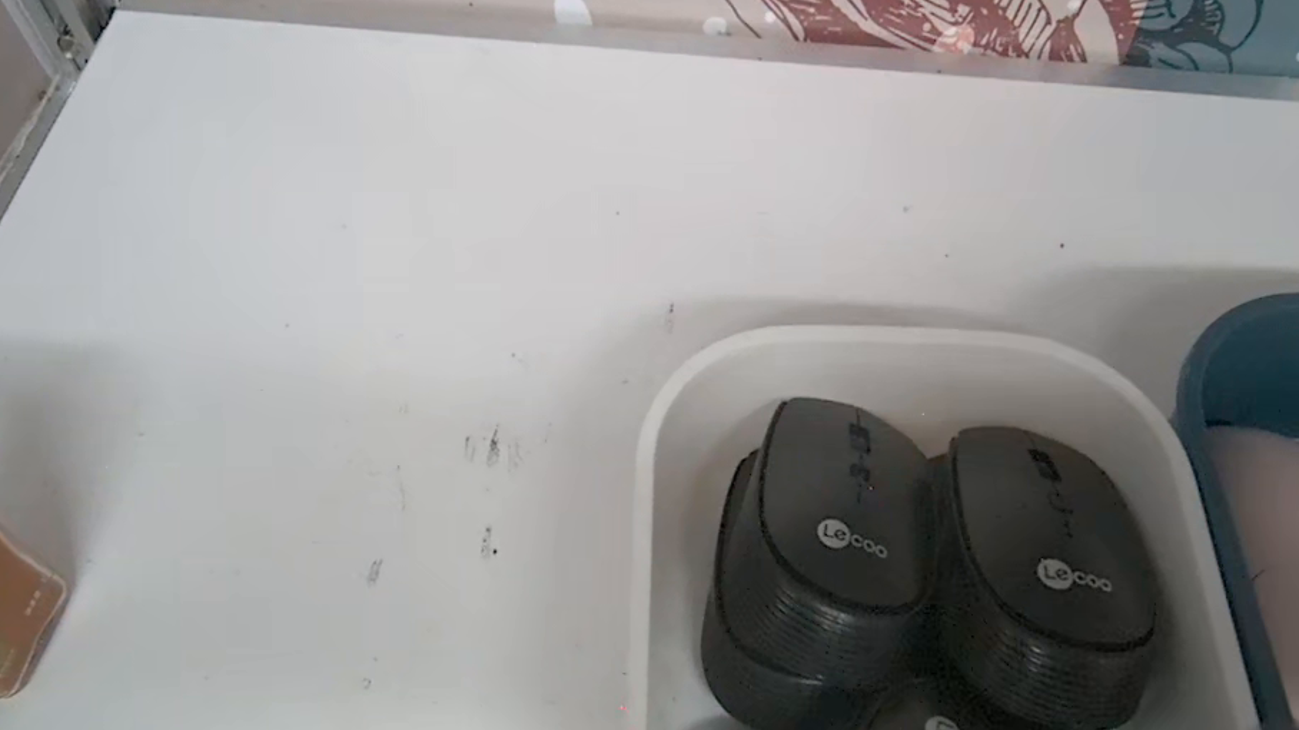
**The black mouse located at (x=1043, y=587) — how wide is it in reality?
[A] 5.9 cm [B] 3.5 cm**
[A]

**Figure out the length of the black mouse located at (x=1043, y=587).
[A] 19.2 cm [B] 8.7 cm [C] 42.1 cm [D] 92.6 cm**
[B]

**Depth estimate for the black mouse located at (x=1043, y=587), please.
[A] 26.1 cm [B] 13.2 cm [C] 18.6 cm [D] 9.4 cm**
[A]

